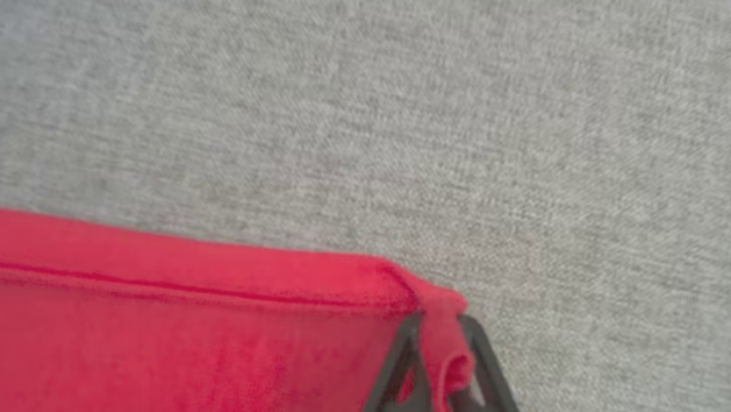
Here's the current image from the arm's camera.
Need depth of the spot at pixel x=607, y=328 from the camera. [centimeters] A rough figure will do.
10 centimeters
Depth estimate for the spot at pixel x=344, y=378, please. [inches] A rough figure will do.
4 inches
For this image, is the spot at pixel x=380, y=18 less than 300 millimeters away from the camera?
yes
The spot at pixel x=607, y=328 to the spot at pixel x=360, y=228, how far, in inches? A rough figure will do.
2 inches
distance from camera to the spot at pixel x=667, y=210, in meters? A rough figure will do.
0.11 meters
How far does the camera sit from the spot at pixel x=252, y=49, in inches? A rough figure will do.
5 inches
